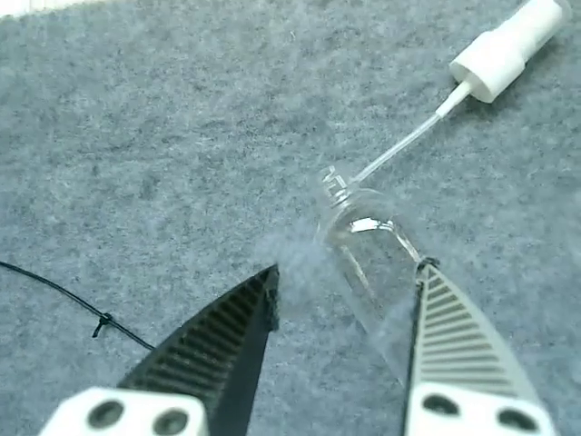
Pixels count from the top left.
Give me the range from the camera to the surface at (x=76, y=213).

~21.2 centimeters

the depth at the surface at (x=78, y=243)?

~21.3 centimeters

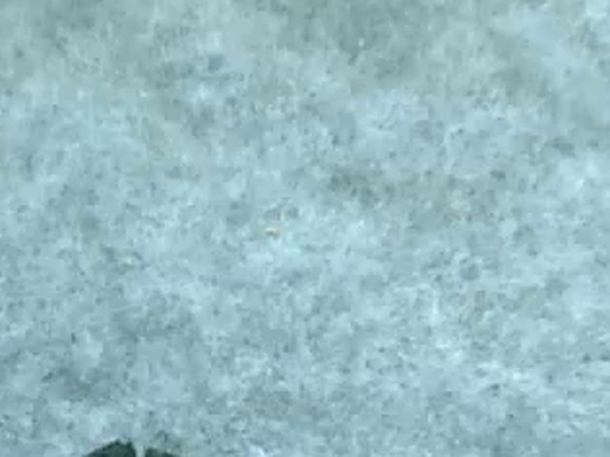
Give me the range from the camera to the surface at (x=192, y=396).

~13.4 centimeters

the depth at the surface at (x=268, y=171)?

~14.4 centimeters

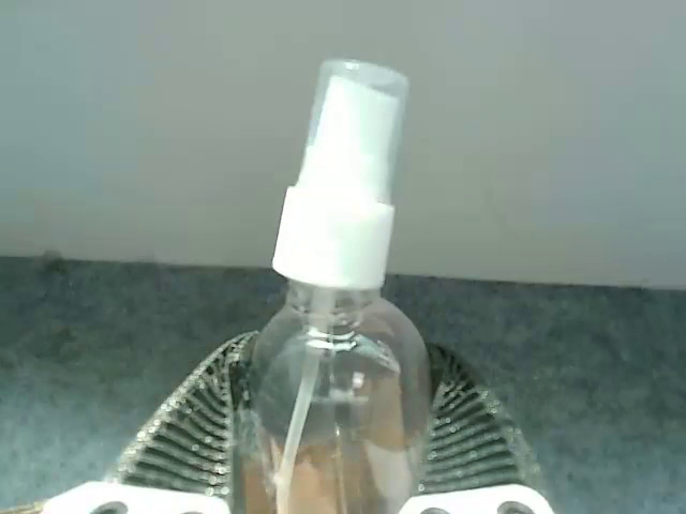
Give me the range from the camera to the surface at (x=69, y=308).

~26.1 centimeters

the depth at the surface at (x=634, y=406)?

~19.7 centimeters

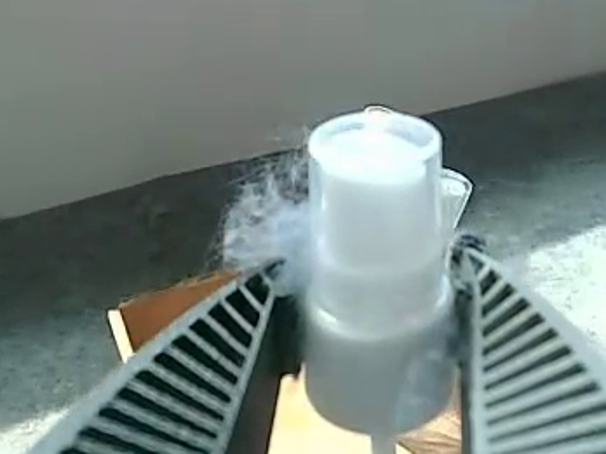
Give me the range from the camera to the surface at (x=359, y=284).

~11.5 centimeters

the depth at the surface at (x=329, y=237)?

~11.5 centimeters

